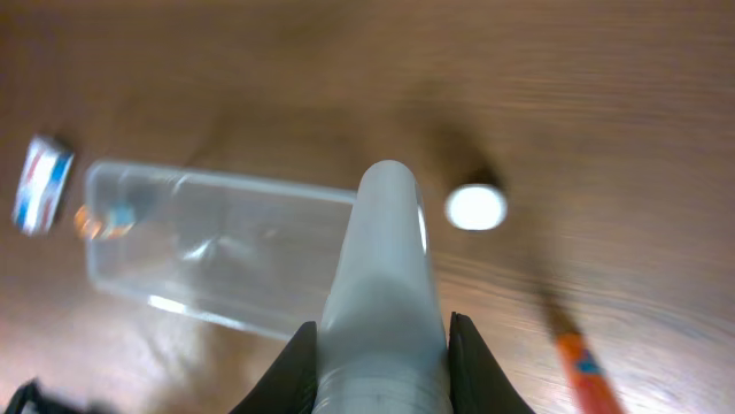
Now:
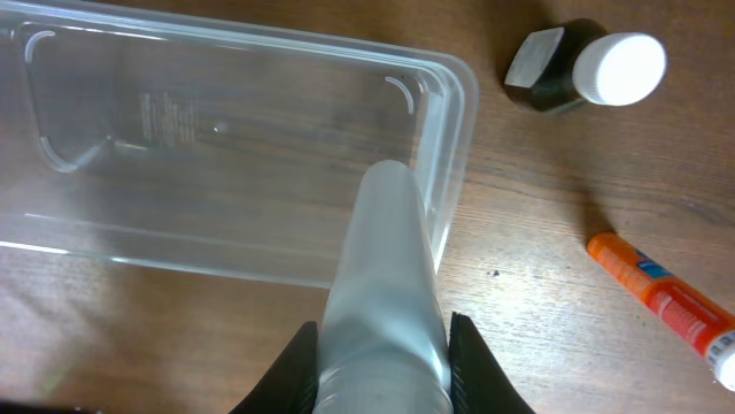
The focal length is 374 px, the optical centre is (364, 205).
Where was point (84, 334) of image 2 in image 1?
[177, 373]
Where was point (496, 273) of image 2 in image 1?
hidden
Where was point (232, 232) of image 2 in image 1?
[275, 306]
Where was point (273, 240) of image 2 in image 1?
[302, 315]
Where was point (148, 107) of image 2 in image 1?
[233, 219]
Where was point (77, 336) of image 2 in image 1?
[172, 374]
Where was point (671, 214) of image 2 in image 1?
[634, 321]
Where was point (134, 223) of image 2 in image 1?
[217, 294]
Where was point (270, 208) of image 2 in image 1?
[300, 290]
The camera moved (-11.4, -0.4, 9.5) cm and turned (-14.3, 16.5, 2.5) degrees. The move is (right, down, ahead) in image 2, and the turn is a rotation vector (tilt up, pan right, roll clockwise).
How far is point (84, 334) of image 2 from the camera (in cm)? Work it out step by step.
Same point in image 1: (177, 373)
Lens distortion: small
Without the rotation = (177, 373) rotated by (14.3, -16.5, -2.5) degrees = (48, 303)
Shift in x = 48 - 84 = -36 px
Pixels from centre = 48 - 364 = -316 px
Depth = (focal length * move right - pixels from centre * move ahead) / shift = (374 * (-11.4) - (-316) * 9.5) / (-36) = (-4263.6 - (-3002)) / (-36) = -1261.6 / (-36) = 35.0 cm
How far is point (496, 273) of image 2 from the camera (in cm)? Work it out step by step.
Same point in image 1: hidden, so can't triangulate
Depth by eye: about 32.5 cm
